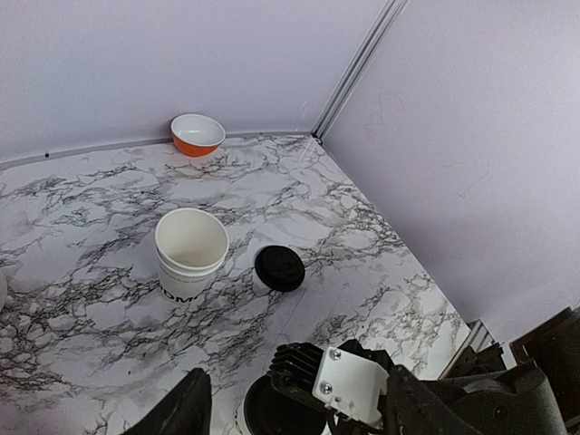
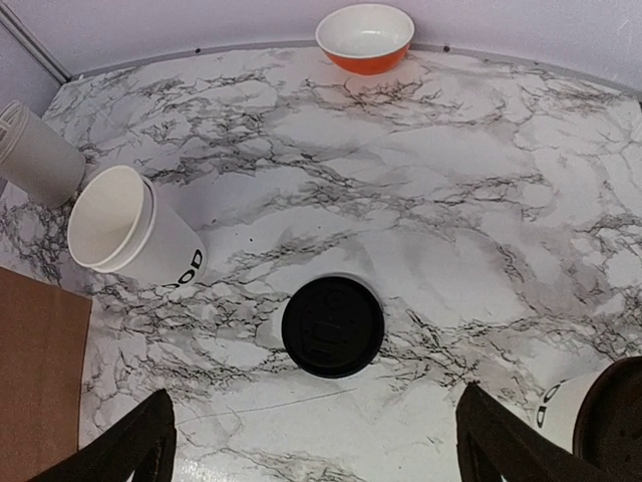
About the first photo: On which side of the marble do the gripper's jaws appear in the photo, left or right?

Right

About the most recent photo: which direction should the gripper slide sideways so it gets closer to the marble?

Right

